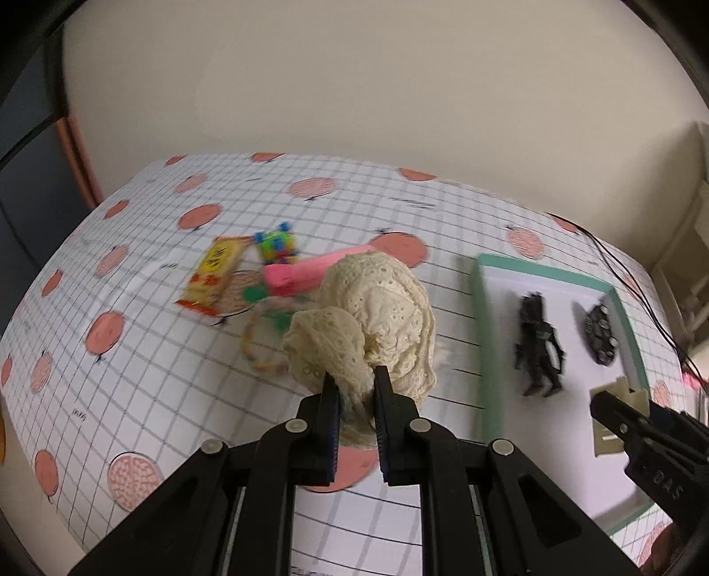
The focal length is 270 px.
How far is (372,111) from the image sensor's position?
39.0 centimetres

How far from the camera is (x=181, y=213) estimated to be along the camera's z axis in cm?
35.4

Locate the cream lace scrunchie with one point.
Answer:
(381, 319)

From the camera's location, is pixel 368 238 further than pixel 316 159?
No

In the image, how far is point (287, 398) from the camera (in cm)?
19.9

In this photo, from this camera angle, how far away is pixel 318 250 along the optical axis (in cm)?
29.9

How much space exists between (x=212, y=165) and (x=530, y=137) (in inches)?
24.27

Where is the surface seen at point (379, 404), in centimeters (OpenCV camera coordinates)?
(0.9, 3.5, 9.2)

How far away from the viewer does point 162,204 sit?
0.379 meters

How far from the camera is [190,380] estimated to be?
202mm

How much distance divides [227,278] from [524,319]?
0.984 ft

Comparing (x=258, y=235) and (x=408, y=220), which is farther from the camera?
(x=408, y=220)

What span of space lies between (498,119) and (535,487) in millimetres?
500

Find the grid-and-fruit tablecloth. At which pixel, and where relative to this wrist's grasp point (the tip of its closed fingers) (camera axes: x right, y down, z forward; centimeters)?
(133, 355), offset (-22.6, 1.7, 7.9)

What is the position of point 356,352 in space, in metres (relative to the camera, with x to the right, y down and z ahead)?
(0.001, 0.019, 0.109)

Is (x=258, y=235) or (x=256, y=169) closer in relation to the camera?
(x=258, y=235)

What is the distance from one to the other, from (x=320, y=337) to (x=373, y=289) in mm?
33

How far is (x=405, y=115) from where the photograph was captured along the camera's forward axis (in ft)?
1.252

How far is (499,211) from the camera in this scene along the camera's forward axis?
368 millimetres
